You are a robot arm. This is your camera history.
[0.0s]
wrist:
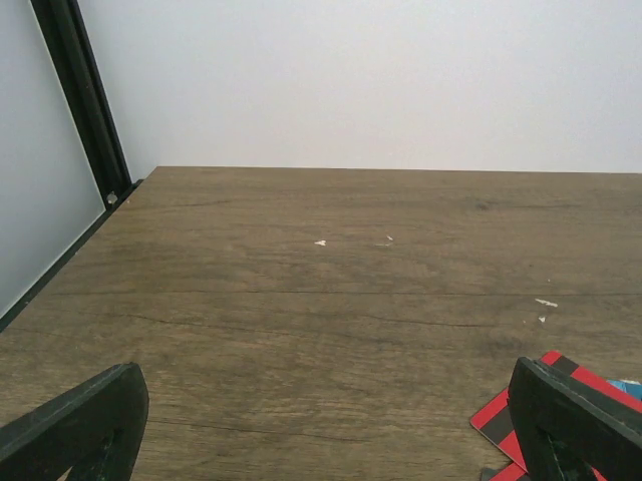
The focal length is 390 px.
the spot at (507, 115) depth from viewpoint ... 44 cm
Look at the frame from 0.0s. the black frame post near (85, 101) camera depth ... 42 cm
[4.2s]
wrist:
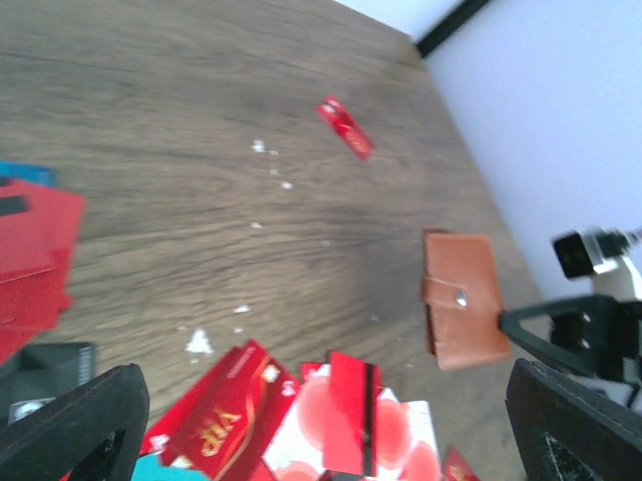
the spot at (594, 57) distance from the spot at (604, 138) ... 13 cm
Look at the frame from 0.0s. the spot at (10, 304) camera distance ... 35 cm
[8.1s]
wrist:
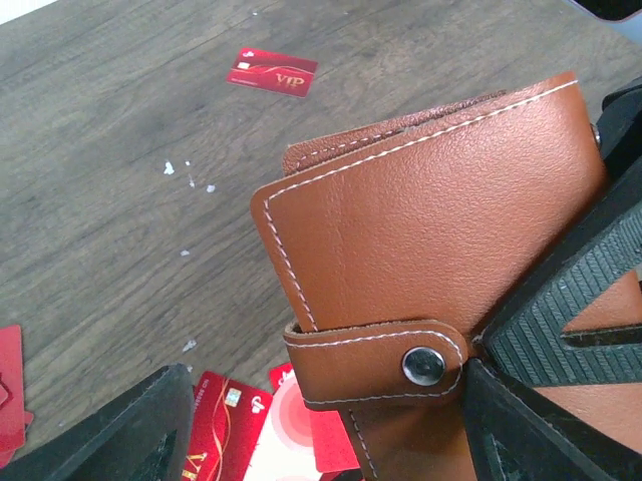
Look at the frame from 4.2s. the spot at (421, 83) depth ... 72 cm
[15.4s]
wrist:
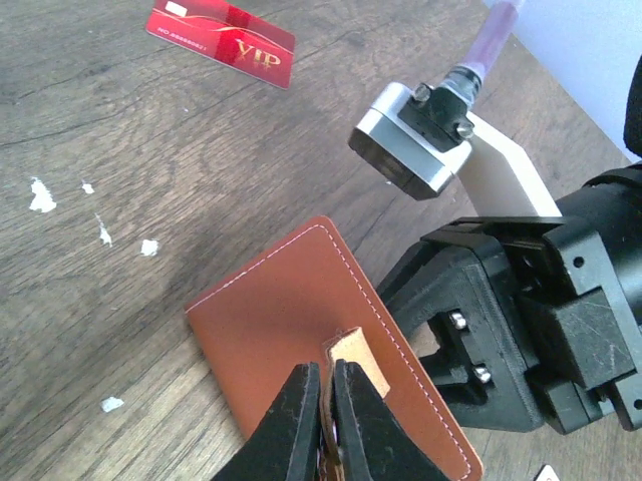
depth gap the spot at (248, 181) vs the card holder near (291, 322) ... 7 cm
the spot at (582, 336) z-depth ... 11 cm
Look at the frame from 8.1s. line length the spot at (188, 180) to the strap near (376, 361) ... 30 cm
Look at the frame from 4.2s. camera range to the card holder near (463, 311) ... 31 cm
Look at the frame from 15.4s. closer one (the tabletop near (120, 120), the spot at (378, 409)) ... the spot at (378, 409)
